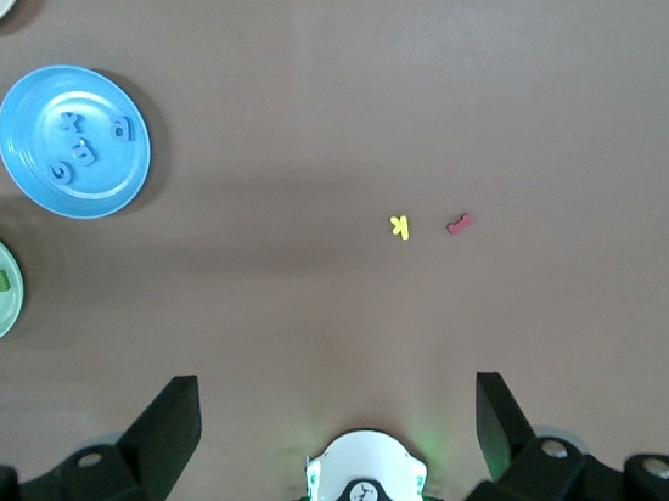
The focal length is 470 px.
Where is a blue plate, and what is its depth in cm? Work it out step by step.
Pixel: (69, 129)
Endpoints: (15, 83), (131, 199)
Span in the image = √((131 − 15)² + (199 − 83)²) = 164 px
Actual span ≈ 19.8 cm
Depth = focal length × actual span ÷ span in the image = 470 × 19.8 ÷ 164 = 56.7 cm
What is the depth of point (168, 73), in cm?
60.8
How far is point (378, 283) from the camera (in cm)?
67.2
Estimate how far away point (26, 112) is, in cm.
60.7
